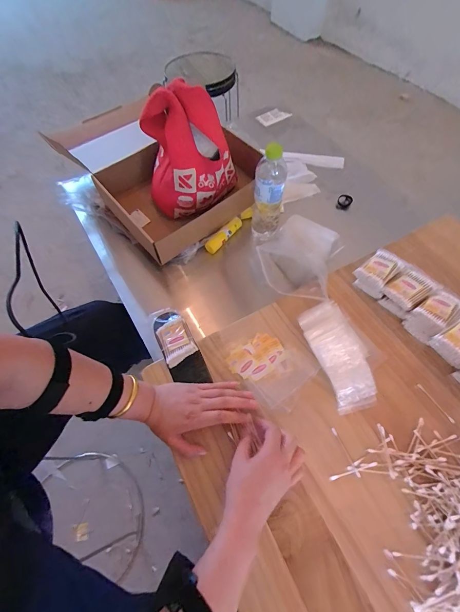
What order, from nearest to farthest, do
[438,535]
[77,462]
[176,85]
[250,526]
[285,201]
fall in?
[250,526], [438,535], [176,85], [285,201], [77,462]

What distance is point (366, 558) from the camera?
1.266ft

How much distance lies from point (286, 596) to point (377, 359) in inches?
14.12

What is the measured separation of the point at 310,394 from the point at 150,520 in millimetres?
690

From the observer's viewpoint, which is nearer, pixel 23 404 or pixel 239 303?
pixel 23 404

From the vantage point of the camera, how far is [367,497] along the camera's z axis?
1.373ft

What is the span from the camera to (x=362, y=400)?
0.48m

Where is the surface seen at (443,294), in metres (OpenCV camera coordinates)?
(0.381, -0.021, 0.525)

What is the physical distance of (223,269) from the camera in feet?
2.24

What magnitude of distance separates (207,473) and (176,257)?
0.46 m

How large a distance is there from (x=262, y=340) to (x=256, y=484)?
0.23 m

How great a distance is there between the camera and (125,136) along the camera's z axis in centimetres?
100.6

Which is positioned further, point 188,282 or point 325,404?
point 188,282

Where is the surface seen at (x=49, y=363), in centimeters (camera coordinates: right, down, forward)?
(-19.3, 6.1, 31.4)

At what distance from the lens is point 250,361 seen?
1.726 feet

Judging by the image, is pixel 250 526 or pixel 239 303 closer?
pixel 250 526

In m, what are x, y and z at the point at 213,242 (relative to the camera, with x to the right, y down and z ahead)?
(-0.039, -0.153, 0.707)

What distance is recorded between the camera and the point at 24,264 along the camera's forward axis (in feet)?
3.67

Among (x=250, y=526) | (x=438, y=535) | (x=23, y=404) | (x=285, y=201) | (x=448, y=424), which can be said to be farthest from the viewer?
(x=285, y=201)

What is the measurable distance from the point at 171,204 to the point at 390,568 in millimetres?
733

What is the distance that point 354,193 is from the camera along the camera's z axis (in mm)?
777

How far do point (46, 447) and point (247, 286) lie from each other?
49.9cm

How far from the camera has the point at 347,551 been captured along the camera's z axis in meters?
0.39
